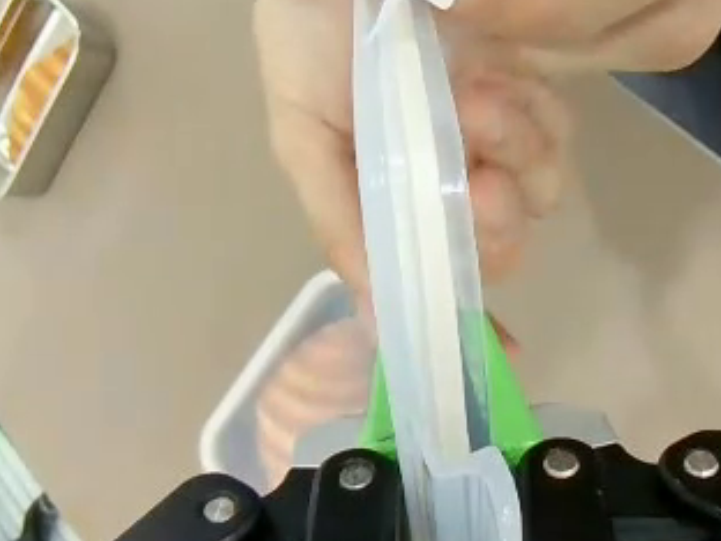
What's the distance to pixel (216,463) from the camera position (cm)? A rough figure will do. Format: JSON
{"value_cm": 63}
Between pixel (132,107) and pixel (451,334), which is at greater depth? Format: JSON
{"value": "pixel (132,107)"}
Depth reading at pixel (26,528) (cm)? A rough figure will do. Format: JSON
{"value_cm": 103}
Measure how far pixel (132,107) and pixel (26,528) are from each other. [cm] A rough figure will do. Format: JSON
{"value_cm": 62}
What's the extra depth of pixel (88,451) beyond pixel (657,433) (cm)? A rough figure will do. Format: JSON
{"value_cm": 23}
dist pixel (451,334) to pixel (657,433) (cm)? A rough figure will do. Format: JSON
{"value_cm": 42}
